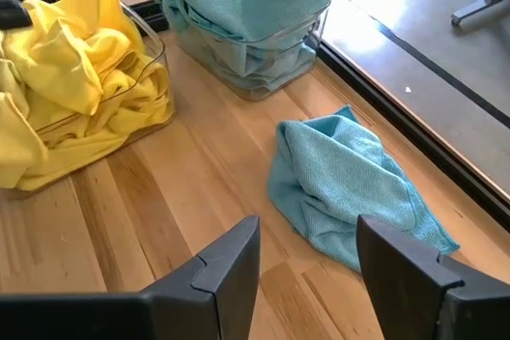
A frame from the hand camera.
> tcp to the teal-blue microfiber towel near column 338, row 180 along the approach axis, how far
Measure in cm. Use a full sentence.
To be level with the teal-blue microfiber towel near column 338, row 180, the gripper must still advance 22.9 cm.
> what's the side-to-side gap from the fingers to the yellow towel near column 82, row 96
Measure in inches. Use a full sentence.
The lateral move that lines the hand up with the yellow towel near column 82, row 96 is 8.2 in left.
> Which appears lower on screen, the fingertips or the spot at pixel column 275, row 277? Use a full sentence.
The spot at pixel column 275, row 277 is lower in the image.
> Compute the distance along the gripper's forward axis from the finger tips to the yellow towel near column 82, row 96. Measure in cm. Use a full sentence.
Depth-wise, along the approach, the yellow towel near column 82, row 96 lies in front of the fingers by 21.8 cm.
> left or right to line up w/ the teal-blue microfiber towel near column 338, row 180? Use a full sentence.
In the photo, the teal-blue microfiber towel near column 338, row 180 is found to the right of the gripper.
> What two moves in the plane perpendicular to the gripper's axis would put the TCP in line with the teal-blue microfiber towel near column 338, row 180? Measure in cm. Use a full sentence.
In the end effector's frame, pointing the fingers straight at the teal-blue microfiber towel near column 338, row 180 calls for a shift of 5.0 cm right and 7.3 cm down.
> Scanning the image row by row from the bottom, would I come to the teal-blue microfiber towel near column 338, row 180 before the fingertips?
No.
